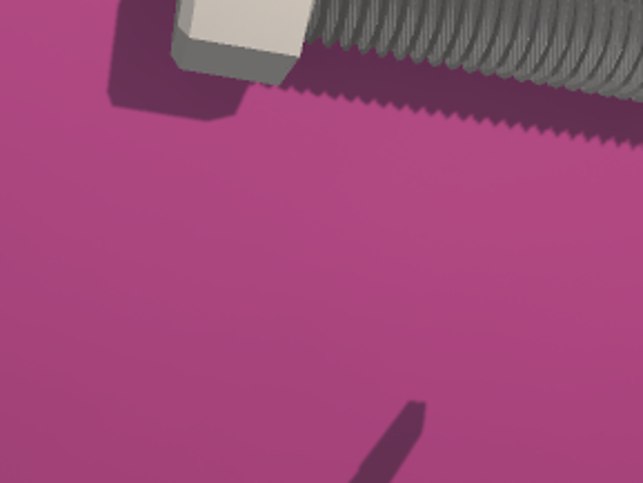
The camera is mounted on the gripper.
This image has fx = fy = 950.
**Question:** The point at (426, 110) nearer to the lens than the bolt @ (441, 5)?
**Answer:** nope

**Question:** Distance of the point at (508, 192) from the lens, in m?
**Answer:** ~0.201 m

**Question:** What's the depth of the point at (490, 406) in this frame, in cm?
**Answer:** ~22.4 cm

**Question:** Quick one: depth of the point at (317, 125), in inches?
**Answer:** ~7.5 in

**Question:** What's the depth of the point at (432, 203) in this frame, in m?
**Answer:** ~0.200 m

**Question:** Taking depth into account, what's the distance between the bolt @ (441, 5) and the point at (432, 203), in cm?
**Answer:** ~5.1 cm

